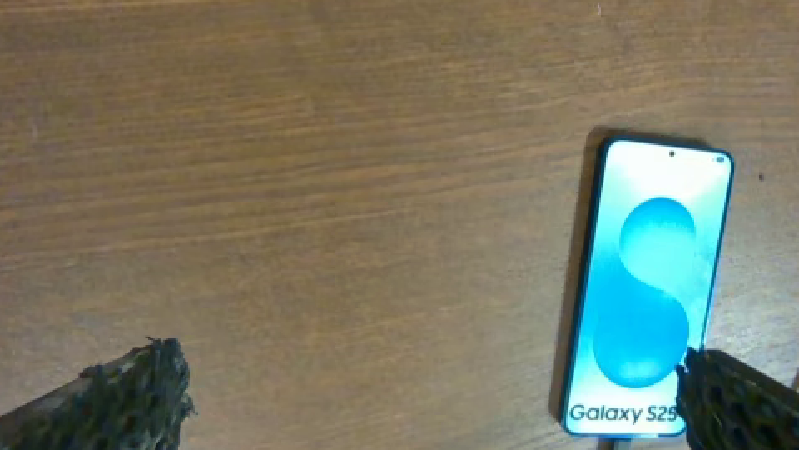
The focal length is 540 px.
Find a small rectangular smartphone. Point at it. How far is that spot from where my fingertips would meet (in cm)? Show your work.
Where the fingertips would meet: pixel (436, 374), depth ≈ 9.5 cm
Small rectangular smartphone: pixel (661, 189), depth ≈ 27.9 cm
Forward = object depth - fingertip depth = 27.9 - 9.5 = 18.4 cm
Right of the fingertips ≈ 11.4 cm
Down from the fingertips ≈ -3.0 cm
Total distance = sqrt(forward^2 + right^2 + down^2) = sqrt(18.4^2 + 11.4^2 + (-3.0)^2) = 21.9 cm
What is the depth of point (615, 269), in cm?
27.9
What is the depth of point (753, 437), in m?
0.08
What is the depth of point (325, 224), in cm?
25.5
